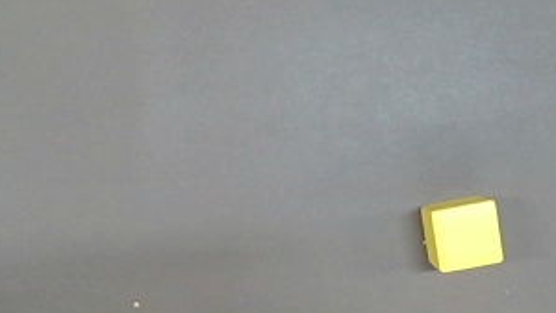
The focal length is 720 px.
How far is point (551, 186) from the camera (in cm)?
59.1
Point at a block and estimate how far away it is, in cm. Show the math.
Location: (460, 234)
Edge pixels: (456, 201), (467, 268)
Apparent span = √((467 − 456)² + (268 − 201)²) = 68 px
Actual span ≈ 5.3 cm
Depth = focal length × actual span ÷ apparent span = 720 × 5.3 ÷ 68 = 56.1 cm
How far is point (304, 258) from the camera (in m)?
0.602
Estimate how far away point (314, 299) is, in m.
0.607
